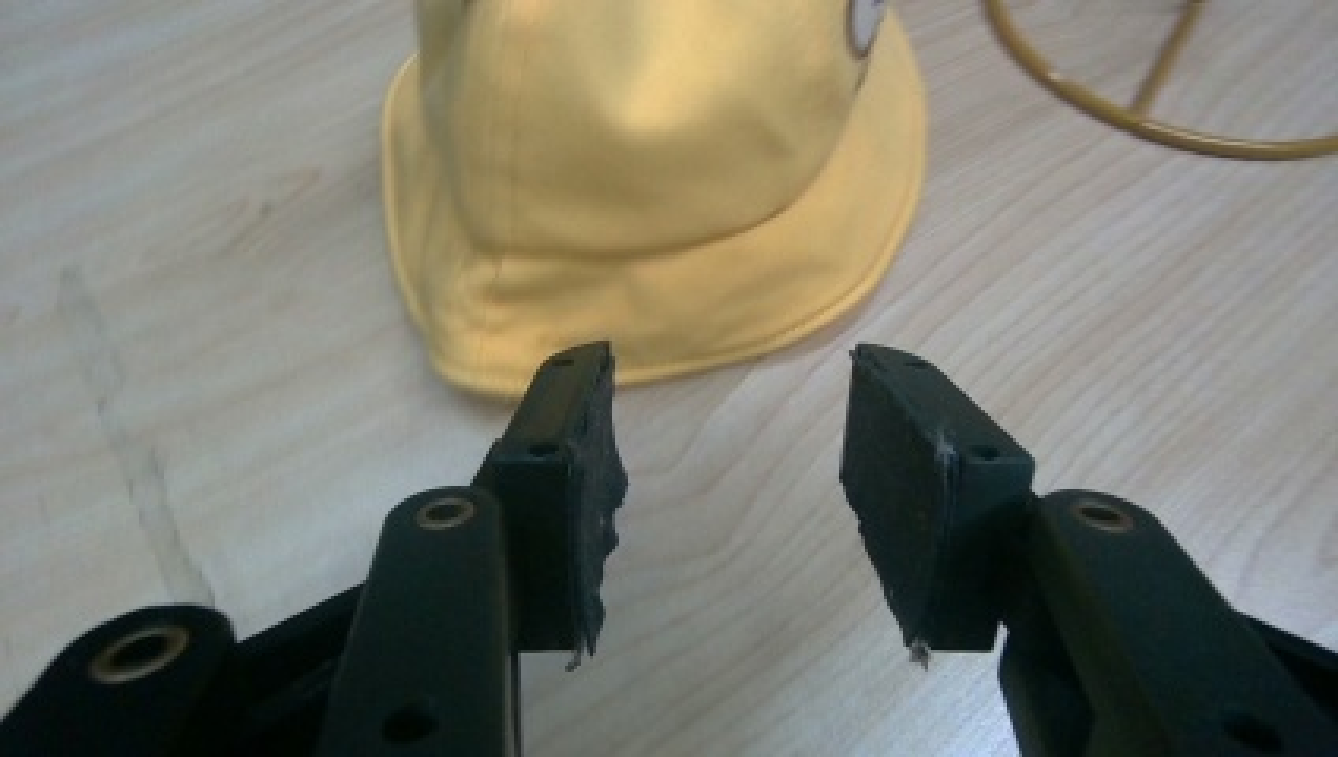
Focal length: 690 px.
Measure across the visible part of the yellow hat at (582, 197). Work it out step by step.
Physical size ≈ 17.2 cm
Endpoints: (386, 197), (916, 197)
Size in the image = 916 − 386 = 530 px
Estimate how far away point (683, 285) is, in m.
0.183
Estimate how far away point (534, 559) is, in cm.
7.8
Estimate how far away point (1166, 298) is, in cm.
21.1
